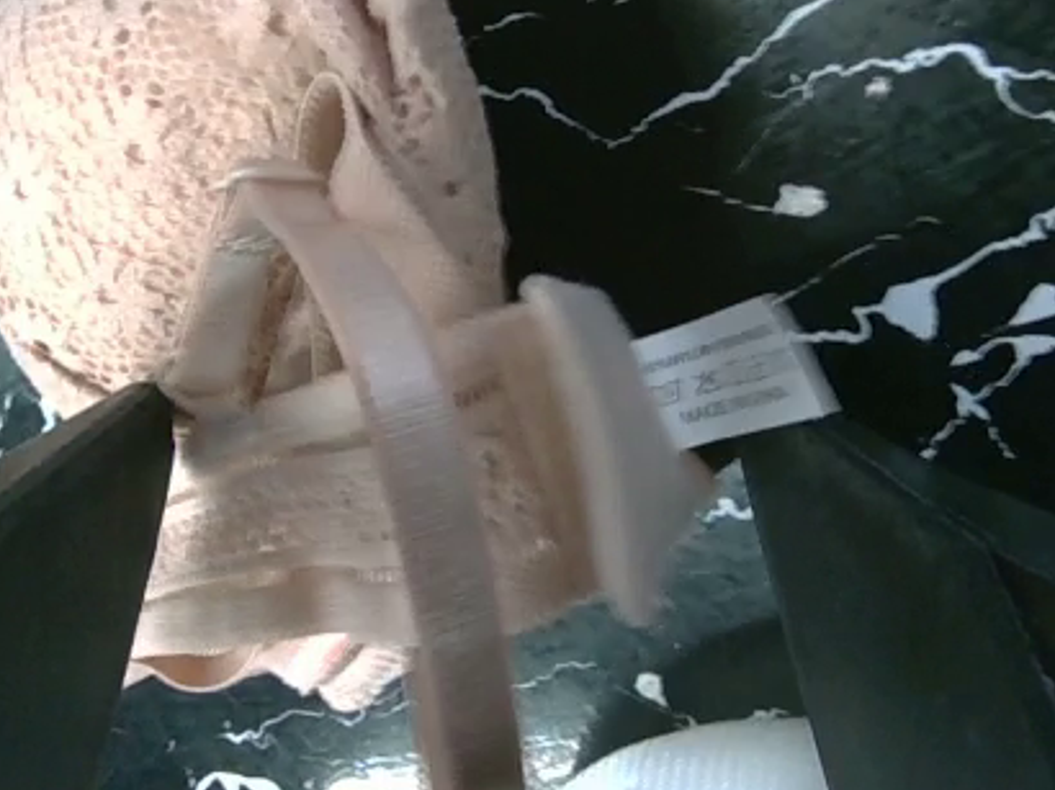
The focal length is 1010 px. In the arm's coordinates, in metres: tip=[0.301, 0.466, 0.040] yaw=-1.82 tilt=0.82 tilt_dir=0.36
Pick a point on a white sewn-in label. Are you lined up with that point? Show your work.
White sewn-in label: pixel (729, 371)
Going straight down, the gripper lands at: (451, 404)
Offset right in the image ≈ 0.040 m
Offset up in the image ≈ 0.011 m
Image right, in the arm's axes = (cos(yaw), sin(yaw)) = (cos(-1.82), sin(-1.82)) = (-0.247, -0.969)
Image up, in the arm's axes = (-sin(yaw), cos(yaw)) = (0.969, -0.247)
Move = offset right × image right + offset up × image up = 0.040 × (-0.247, -0.969) + 0.011 × (0.969, -0.247) = (0.001, -0.041) m
Goal = tip + move = (0.301, 0.466) + (0.001, -0.041) = (0.302, 0.425) m
Length of the move = √(0.001² + (-0.041)²) = 0.041 m
Lined up (within 0.02 m)? 0.041 ≥ 0.02, so no
